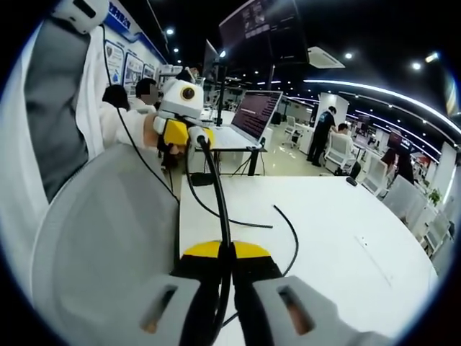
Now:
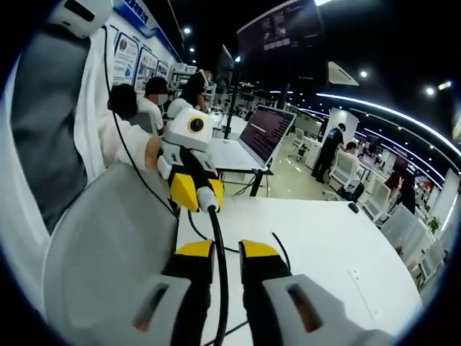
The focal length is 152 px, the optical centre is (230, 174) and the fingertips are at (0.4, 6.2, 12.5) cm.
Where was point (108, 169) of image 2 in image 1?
[108, 149]
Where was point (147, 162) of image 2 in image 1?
[145, 138]
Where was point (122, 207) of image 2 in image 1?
[123, 183]
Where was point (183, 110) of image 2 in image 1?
[175, 84]
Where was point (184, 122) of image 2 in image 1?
[176, 91]
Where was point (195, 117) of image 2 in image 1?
[186, 86]
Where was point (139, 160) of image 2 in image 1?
[138, 138]
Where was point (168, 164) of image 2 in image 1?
[163, 118]
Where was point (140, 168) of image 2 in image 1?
[139, 146]
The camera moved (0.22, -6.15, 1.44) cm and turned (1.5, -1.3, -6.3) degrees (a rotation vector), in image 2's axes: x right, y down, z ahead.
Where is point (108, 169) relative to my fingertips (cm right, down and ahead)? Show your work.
Match in image 1: (108, 149)
Lens distortion: too large to triangulate
Estimated depth ≈ 22.2 cm
Right of the camera ≈ -23.4 cm
Down from the camera ≈ -1.1 cm
From the fingertips = (right, down, depth) − fingertips = (-23.4, -1.1, 22.2) − (0.4, 6.2, 12.5) = (-23.8, -7.3, 9.7) cm
Would the fingertips close on that exact spot? no
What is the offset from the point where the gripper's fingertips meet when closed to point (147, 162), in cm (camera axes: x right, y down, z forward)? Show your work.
Match in image 1: (145, 138)
Lens distortion: too large to triangulate
Estimated depth ≈ 27.8 cm
Right of the camera ≈ -17.0 cm
Down from the camera ≈ -2.5 cm
From the fingertips = (right, down, depth) − fingertips = (-17.0, -2.5, 27.8) − (0.4, 6.2, 12.5) = (-17.4, -8.7, 15.3) cm
Would the fingertips close on that exact spot? no
